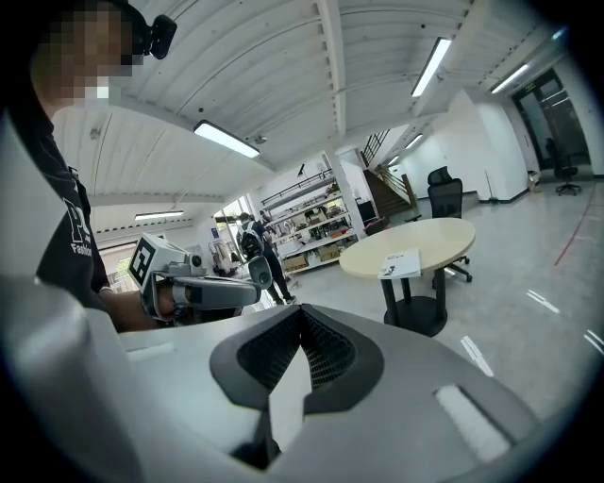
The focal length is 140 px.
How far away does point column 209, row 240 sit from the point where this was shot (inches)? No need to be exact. 200 inches or so.
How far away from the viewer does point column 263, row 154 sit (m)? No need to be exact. That's 2.85 metres.
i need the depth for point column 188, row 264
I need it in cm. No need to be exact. Roughly 17 centimetres.
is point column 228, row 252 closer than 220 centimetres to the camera nope
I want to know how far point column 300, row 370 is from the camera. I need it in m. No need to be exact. Around 1.02 metres.
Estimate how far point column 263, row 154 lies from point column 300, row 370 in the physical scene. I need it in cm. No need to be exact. I'd say 367 centimetres.
